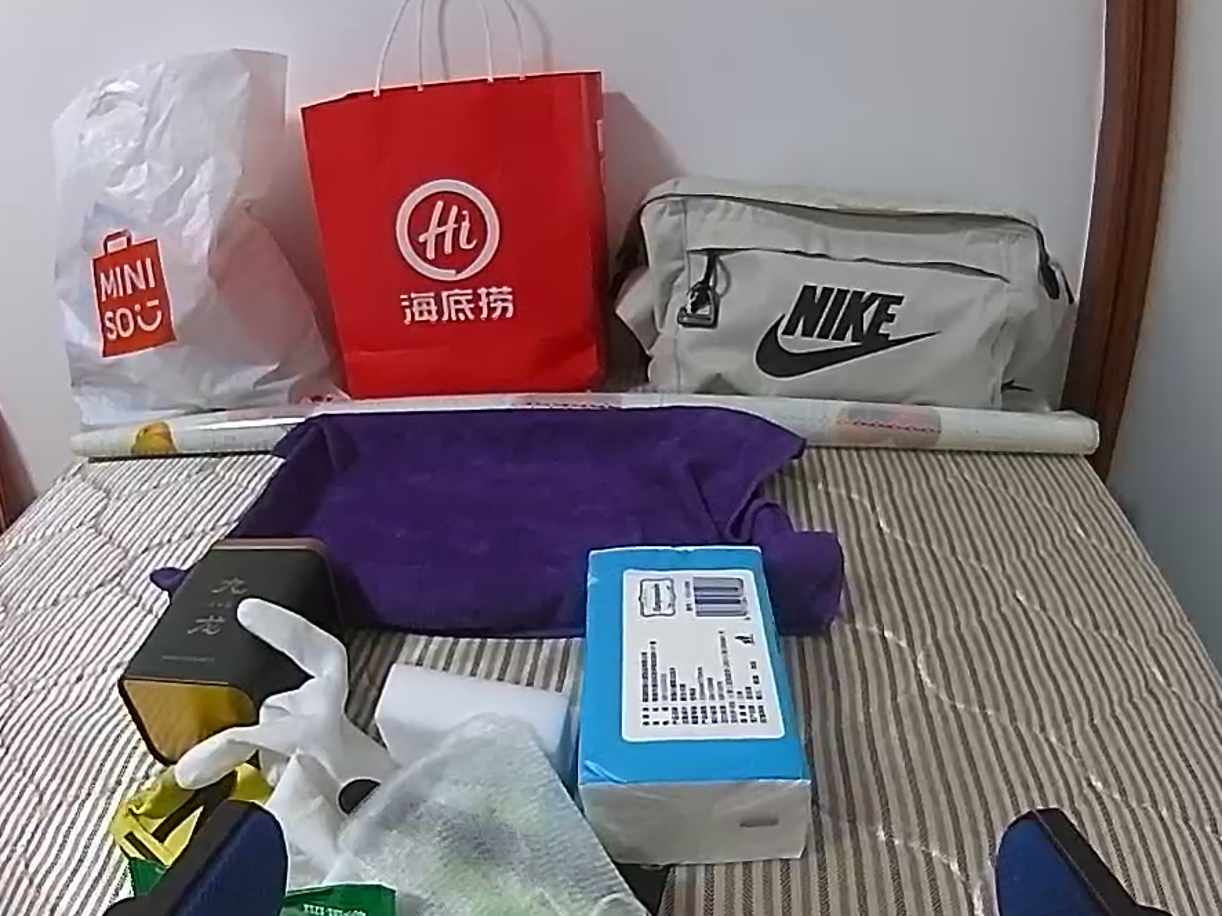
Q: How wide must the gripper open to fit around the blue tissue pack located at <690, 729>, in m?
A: I'd say 0.087 m.
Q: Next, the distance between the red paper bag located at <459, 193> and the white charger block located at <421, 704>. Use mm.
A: Straight line: 443 mm.
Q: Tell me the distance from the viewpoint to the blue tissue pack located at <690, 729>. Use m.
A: The blue tissue pack located at <690, 729> sits about 0.331 m away.
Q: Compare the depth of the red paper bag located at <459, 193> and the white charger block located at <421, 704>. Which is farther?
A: I'd go with the red paper bag.
